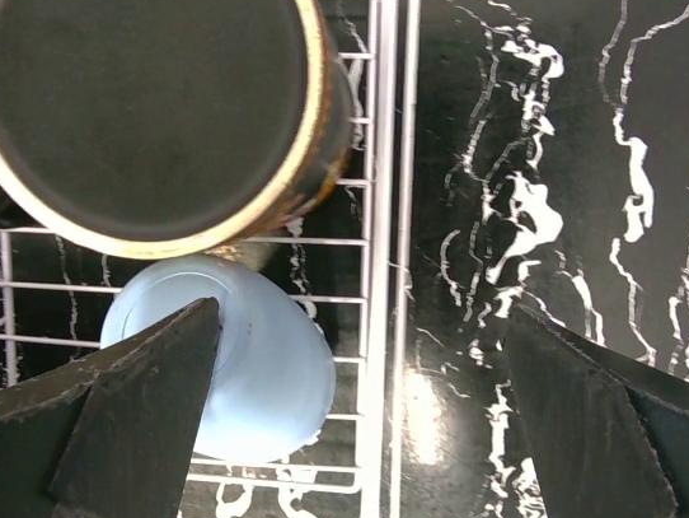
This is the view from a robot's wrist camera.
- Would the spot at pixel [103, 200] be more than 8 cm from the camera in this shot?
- yep
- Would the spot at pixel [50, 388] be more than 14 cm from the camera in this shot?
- nope
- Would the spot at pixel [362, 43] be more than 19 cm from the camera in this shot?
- yep
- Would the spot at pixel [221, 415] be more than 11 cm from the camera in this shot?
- yep
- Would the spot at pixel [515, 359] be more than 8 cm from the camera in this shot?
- yep
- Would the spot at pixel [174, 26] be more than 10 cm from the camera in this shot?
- yep
